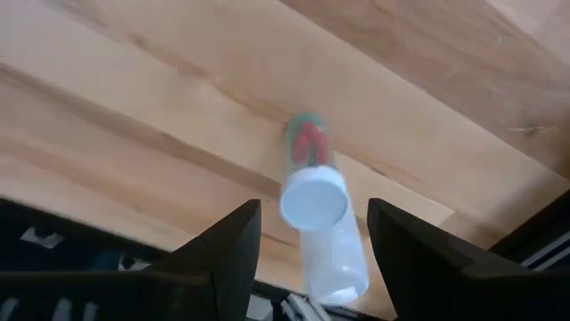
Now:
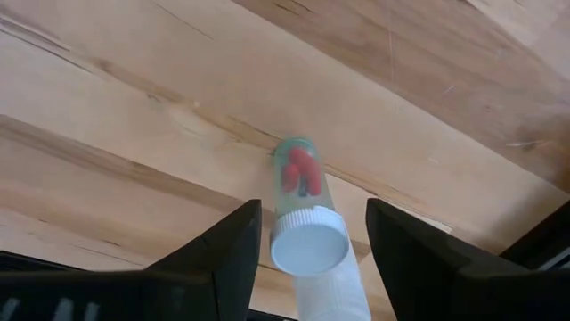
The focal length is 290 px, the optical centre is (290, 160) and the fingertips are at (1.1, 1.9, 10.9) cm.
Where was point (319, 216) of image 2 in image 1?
[324, 174]
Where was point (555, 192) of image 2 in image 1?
[556, 179]
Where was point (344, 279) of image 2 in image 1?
[345, 242]
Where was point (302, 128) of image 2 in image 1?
[312, 106]
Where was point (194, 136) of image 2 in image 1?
[214, 109]
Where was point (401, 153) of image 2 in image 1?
[405, 134]
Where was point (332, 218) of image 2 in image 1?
[335, 177]
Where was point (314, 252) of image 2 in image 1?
[318, 206]
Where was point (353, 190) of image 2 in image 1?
[359, 168]
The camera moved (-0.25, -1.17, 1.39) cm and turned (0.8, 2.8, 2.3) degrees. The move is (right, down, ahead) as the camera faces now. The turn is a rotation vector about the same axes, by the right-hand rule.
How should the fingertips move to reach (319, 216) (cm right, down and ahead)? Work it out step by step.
In image 1: (324, 174)
Lens distortion: small
With the camera's turn undone = (324, 174) rotated by (-0.8, -2.8, -2.3) degrees = (310, 177)
Disparity in y = 177 − 216 = -39 px
Pixels from centre = 177 − 160 = 17 px
Depth = (focal length × move down − pixels from centre × move ahead) ÷ disparity = (290 × (-1.17) − 17 × 1.39) ÷ (-39) = (-339.3 − 23.63) ÷ (-39) = -362.93 ÷ (-39) = 9.3 cm
Right of the camera = (x − centre x) × depth ÷ focal length = (319 − 290) × 9.3 ÷ 290 = 0.9 cm
Down from the camera = (y − centre y) × depth ÷ focal length = (216 − 160) × 9.3 ÷ 290 = 1.8 cm
From the fingertips = (right, down, depth) − fingertips = (0.9, 1.8, 9.3) − (1.1, 1.9, 10.9) = (-0.2, -0.1, -1.6) cm
Between the fingers? yes
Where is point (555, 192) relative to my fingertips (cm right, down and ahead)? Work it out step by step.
In image 1: (556, 179)
Lens distortion: small
With the camera's turn undone = (556, 179) rotated by (-0.8, -2.8, -2.3) degrees = (532, 172)
Disparity in x = 532 − 555 = -23 px
Pixels from centre = 532 − 290 = 242 px
Depth = (focal length × move right − pixels from centre × move ahead) ÷ disparity = (290 × (-0.25) − 242 × 1.39) ÷ (-23) = (-72.5 − 336.38) ÷ (-23) = -408.88 ÷ (-23) = 17.8 cm
Right of the camera ≈ 16.5 cm
Down from the camera ≈ 2.0 cm
From the fingertips = (right, down, depth) − fingertips = (16.5, 2.0, 17.8) − (1.1, 1.9, 10.9) = (15.4, 0.1, 6.9) cm
Between the fingers? no
